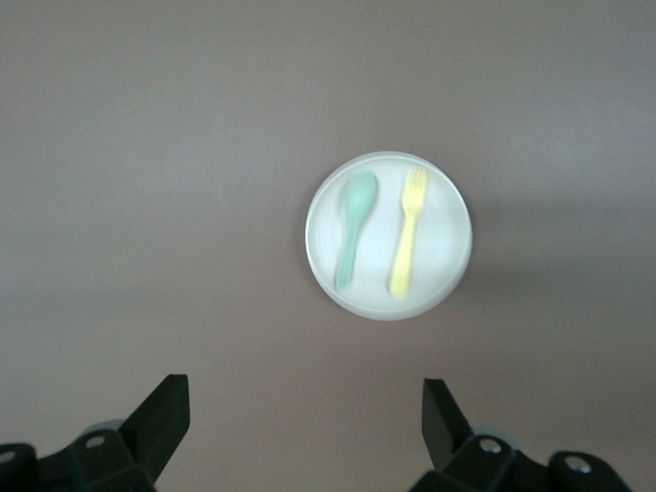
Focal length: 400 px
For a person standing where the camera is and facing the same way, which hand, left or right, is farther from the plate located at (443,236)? left
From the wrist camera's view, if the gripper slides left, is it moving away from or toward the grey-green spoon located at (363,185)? away from
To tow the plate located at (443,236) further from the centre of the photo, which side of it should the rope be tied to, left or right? right
